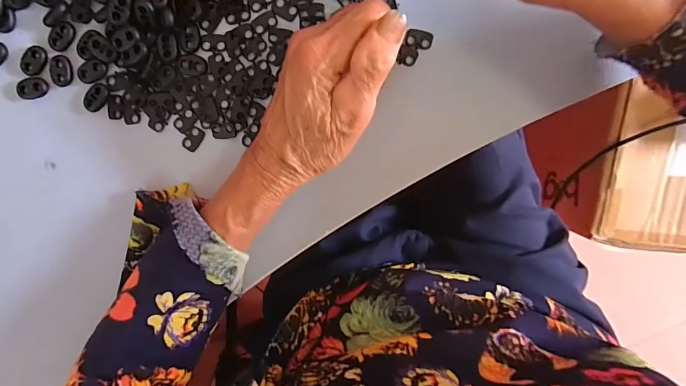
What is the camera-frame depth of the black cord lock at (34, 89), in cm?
28.9
